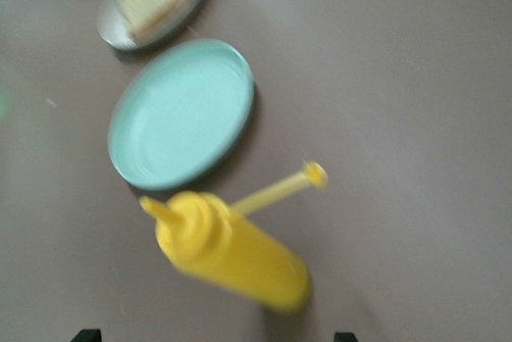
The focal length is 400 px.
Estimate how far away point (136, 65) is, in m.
0.590
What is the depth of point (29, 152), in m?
0.631
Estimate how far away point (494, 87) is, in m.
0.326
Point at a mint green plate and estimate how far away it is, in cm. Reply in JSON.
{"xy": [182, 113], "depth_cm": 48.6}
